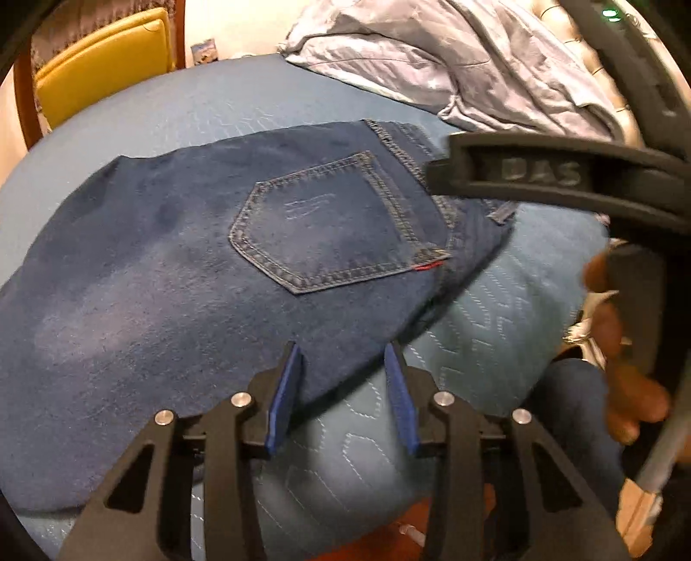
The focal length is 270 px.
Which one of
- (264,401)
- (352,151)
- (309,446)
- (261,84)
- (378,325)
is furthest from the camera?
(261,84)

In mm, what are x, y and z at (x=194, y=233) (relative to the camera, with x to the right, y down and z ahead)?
(-96, -32, 148)

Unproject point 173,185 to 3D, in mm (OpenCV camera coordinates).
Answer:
(-135, -78, 168)

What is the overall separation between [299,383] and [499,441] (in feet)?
0.288

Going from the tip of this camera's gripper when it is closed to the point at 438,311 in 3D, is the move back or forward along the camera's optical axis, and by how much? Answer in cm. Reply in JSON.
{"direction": "forward", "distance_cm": 3.8}

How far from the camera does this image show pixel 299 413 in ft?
0.389

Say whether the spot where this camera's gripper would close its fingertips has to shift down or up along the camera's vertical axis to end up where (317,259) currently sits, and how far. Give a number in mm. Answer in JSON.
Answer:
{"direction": "up", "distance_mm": 50}

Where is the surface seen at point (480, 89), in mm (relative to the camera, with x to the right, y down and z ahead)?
(266, -388, 376)

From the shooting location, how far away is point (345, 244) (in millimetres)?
164

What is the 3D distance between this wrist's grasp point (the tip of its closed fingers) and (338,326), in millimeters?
15

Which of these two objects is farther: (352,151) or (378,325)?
(352,151)

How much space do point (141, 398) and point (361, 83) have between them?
71.5 centimetres

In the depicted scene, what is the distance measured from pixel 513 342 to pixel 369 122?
26.0 cm

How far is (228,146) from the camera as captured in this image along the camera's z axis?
0.205 m

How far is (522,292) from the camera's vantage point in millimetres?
195

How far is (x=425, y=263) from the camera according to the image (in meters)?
0.169

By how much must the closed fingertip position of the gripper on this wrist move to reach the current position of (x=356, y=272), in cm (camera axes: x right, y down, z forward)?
(0.6, -4.2, 2.3)

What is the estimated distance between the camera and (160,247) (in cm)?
13.8

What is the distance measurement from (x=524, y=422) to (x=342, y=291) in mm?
109

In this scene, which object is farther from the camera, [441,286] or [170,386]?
[441,286]

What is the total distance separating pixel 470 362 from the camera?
0.496ft

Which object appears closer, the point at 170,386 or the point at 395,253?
the point at 170,386

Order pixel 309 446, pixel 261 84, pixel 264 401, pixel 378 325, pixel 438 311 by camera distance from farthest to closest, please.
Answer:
pixel 261 84
pixel 438 311
pixel 378 325
pixel 309 446
pixel 264 401

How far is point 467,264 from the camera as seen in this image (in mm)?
182

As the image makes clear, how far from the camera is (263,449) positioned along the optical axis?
62mm

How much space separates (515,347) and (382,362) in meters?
0.105

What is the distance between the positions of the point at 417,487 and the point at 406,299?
0.345 feet
